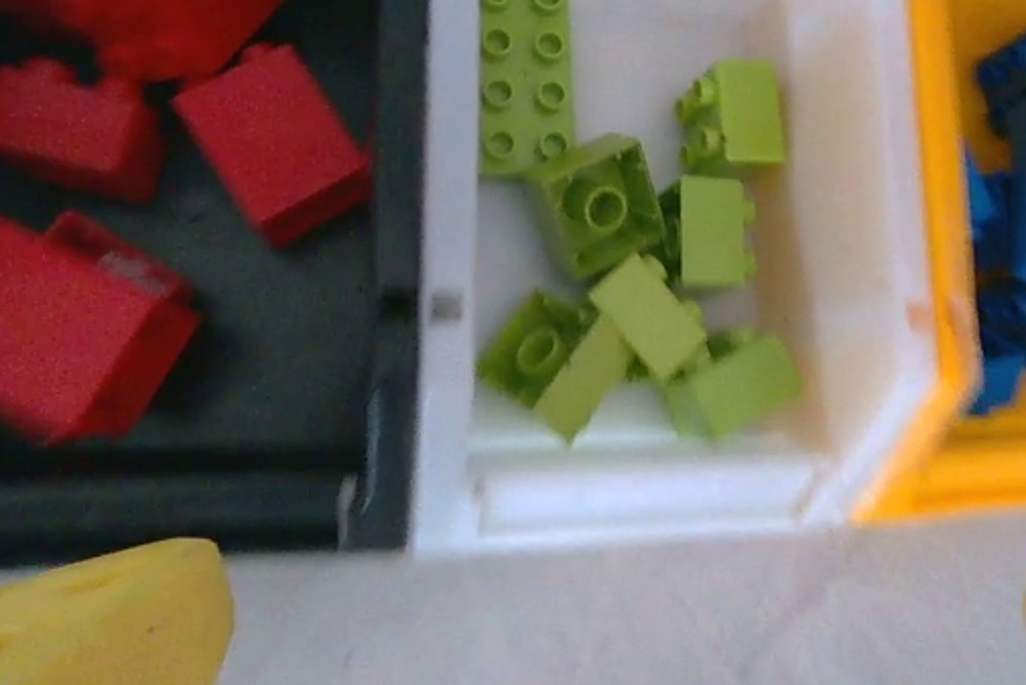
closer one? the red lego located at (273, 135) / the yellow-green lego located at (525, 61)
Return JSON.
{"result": "red lego"}

